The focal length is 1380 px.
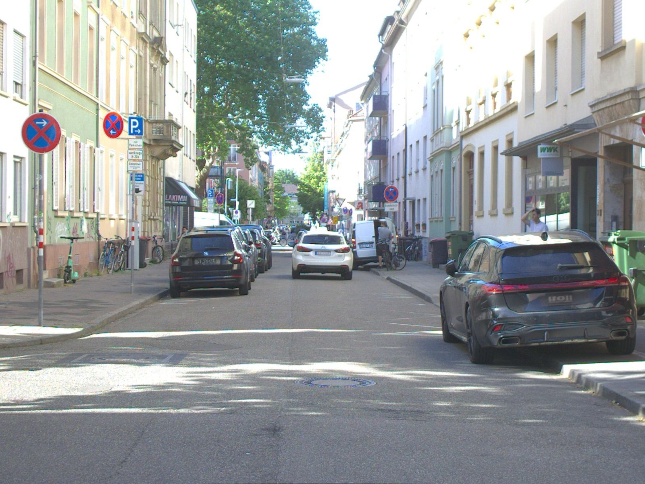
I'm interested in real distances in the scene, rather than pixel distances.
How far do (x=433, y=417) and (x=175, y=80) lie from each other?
49.7 metres

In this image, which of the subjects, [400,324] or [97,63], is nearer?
[400,324]

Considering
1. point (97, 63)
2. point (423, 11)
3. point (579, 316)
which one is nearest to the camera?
point (579, 316)

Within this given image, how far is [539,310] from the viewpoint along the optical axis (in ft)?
48.7

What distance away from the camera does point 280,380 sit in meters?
13.2

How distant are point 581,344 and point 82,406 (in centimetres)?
773

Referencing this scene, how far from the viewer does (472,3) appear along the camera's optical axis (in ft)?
162

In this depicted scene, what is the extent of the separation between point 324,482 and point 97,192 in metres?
31.2

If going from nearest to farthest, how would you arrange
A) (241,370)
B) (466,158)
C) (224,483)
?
(224,483), (241,370), (466,158)

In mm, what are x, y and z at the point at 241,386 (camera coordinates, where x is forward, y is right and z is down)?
(12677, -744, 1313)

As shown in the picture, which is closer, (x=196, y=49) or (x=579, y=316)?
(x=579, y=316)

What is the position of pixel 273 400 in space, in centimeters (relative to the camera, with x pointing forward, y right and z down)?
(1168, -41, 133)

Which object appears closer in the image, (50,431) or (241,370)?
(50,431)

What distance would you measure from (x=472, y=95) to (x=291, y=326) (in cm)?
3005

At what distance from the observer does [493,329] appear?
49.6 ft

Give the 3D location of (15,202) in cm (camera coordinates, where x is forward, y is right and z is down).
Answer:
(2838, -633, -80)

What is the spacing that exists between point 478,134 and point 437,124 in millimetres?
15574

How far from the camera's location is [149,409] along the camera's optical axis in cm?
1108

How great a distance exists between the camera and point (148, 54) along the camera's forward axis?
50.1 m

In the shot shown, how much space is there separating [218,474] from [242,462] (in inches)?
12.8

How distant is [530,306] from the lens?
48.4 ft

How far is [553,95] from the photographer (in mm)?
32029

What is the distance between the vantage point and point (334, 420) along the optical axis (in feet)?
35.0
